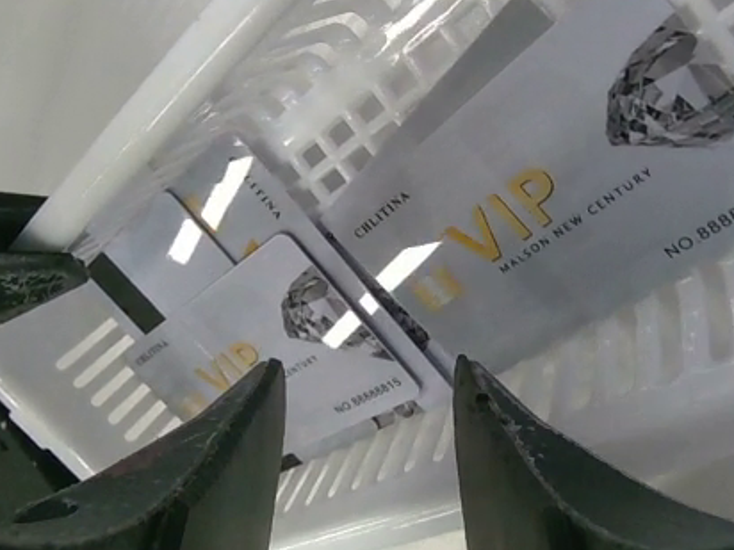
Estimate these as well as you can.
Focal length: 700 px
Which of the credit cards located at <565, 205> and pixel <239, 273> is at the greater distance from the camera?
pixel <239, 273>
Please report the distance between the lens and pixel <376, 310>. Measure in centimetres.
17.1 centimetres
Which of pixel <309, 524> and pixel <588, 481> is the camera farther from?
pixel <309, 524>
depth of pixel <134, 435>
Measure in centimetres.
20.6 centimetres
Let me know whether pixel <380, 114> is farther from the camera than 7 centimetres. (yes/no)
yes
